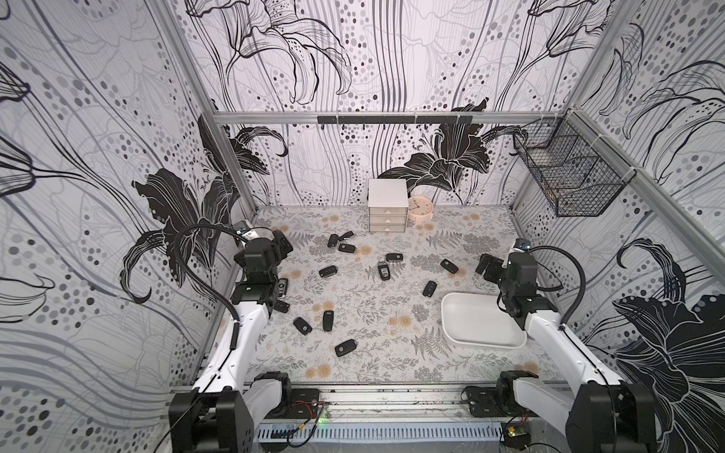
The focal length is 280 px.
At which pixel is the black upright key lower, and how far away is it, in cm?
(328, 315), 90.3 cm
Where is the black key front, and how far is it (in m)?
(343, 348), 0.834 m
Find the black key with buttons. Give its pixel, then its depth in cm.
(332, 270), 101.9 cm
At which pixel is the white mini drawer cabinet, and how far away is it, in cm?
(388, 197), 106.9 cm
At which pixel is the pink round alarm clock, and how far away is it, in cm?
(419, 207), 119.8 cm
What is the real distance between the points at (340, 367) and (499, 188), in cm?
96.1
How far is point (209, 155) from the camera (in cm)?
94.4
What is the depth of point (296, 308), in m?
0.939
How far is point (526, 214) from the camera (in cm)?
120.6
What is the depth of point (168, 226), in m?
0.745
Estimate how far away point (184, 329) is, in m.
0.835
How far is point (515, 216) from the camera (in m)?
1.263
